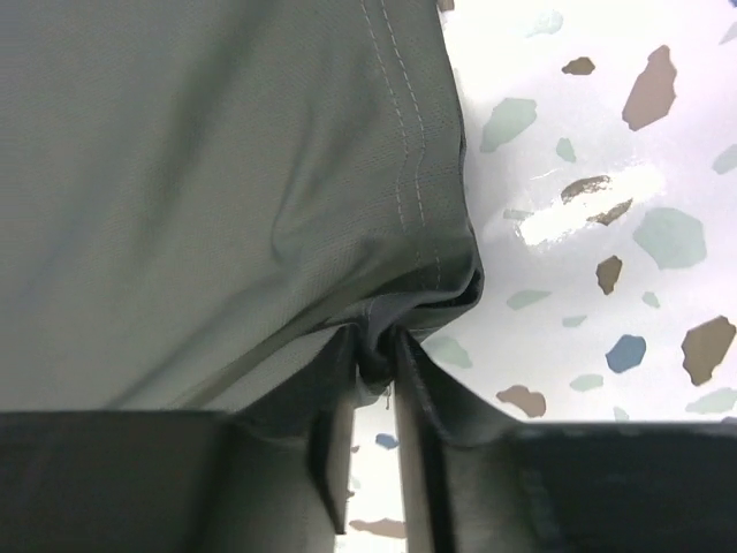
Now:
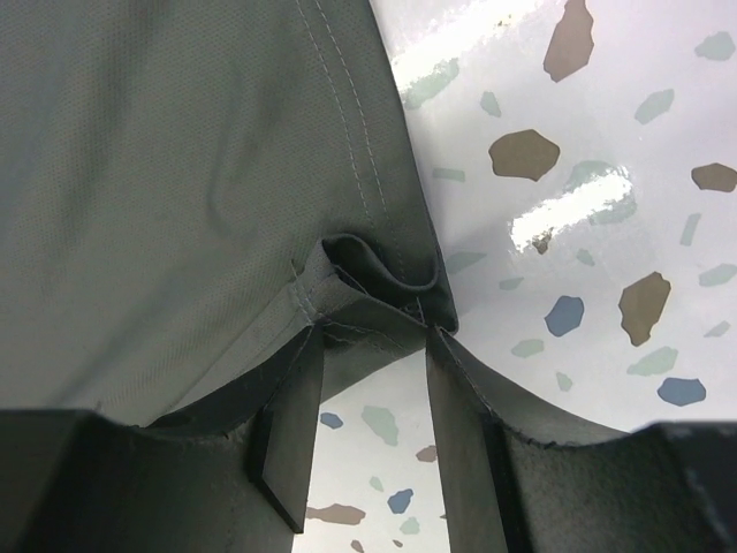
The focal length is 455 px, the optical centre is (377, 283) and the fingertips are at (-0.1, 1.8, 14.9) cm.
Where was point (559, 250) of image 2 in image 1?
[624, 291]
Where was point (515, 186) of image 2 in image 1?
[584, 229]
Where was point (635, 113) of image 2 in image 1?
[712, 163]
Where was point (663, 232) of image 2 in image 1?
[732, 278]
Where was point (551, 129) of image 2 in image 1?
[624, 176]
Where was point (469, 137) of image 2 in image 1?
[541, 181]
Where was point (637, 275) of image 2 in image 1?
[702, 318]
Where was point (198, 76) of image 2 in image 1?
[273, 113]
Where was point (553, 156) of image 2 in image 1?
[625, 201]
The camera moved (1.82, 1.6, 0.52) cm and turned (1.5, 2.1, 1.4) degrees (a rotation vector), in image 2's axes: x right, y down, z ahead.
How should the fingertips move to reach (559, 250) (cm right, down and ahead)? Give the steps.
Match in image 1: (624, 291)
Lens distortion: small
Corrected for the turn = (624, 291) rotated by (-1.5, -2.1, -1.4) degrees = (603, 297)
Disparity in y = 297 - 250 = 47 px
Pixels from centre = 297 - 283 = 14 px
Depth = (focal length * move down - pixels from centre * move ahead) / disparity = (455 * 1.6 - 14 * 0.52) / 47 = (728 - 7.28) / 47 = 720.72 / 47 = 15.3 cm
Right of the camera = (x - centre x) * depth / focal length = (559 - 377) * 15.3 / 455 = 6.1 cm
Down from the camera = (y - centre y) * depth / focal length = (250 - 283) * 15.3 / 455 = -1.1 cm
From the fingertips = (right, down, depth) - fingertips = (6.1, -1.1, 15.3) - (-0.1, 1.8, 14.9) = (6.2, -2.9, 0.4) cm
Would the fingertips close on that exact spot? no
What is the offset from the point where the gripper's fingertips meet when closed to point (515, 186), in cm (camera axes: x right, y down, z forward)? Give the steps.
Match in image 1: (584, 229)
Lens distortion: small
Corrected for the turn = (584, 229) rotated by (-1.5, -2.1, -1.4) degrees = (562, 237)
Disparity in y = 237 - 186 = 51 px
Pixels from centre = 237 - 283 = -46 px
Depth = (focal length * move down - pixels from centre * move ahead) / disparity = (455 * 1.6 - (-46) * 0.52) / 51 = (728 - (-23.92)) / 51 = 751.92 / 51 = 14.7 cm
Right of the camera = (x - centre x) * depth / focal length = (515 - 377) * 14.7 / 455 = 4.5 cm
Down from the camera = (y - centre y) * depth / focal length = (186 - 283) * 14.7 / 455 = -3.1 cm
From the fingertips = (right, down, depth) - fingertips = (4.5, -3.1, 14.7) - (-0.1, 1.8, 14.9) = (4.6, -4.9, -0.2) cm
Would the fingertips close on that exact spot? no
